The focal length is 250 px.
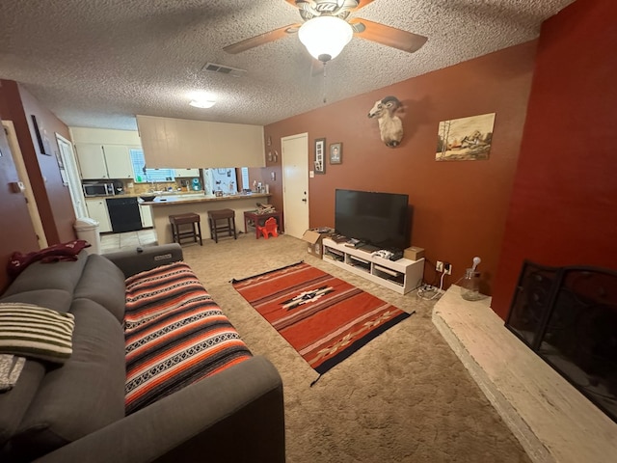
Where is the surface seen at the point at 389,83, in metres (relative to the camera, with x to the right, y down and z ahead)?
(0.95, -1.72, 2.88)

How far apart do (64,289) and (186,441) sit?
1.28 m

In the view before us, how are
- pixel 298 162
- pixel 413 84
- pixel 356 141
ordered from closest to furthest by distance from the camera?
pixel 413 84, pixel 356 141, pixel 298 162

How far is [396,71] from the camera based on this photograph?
2.52 meters

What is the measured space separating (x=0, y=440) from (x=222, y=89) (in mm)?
3227

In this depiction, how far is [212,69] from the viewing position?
2.37 m

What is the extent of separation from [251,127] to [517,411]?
18.7 ft

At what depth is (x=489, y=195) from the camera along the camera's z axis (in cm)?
231

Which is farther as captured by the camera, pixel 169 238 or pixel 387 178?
pixel 169 238

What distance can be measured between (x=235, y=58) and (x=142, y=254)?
1.94m

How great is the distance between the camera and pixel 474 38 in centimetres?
187

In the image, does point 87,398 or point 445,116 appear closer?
point 87,398

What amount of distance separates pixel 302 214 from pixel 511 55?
3.56 metres

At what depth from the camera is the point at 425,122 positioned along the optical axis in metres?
2.67

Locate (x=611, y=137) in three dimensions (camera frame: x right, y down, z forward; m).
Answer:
(1.59, -0.49, 1.29)

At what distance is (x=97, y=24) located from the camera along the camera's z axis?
161 cm

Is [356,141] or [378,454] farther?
[356,141]

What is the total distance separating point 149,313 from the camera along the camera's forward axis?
5.46 feet

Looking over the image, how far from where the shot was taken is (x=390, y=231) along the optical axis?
2957mm

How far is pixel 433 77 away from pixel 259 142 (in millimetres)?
3882

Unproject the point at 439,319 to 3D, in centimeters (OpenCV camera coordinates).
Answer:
(115, 78, 218)

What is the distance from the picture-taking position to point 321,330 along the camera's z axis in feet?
7.24

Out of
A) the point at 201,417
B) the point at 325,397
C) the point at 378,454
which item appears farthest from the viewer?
the point at 325,397
